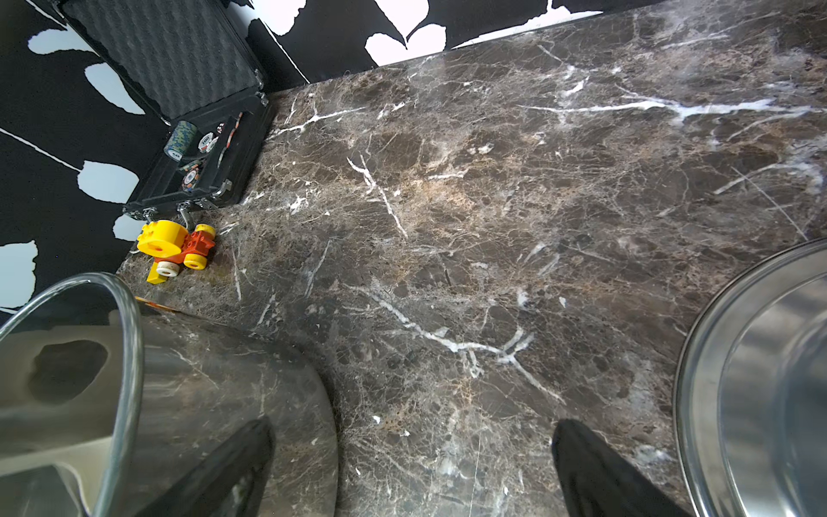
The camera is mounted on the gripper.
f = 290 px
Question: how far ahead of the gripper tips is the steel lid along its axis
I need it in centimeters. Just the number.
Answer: 6.4

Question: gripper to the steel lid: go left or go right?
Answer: right

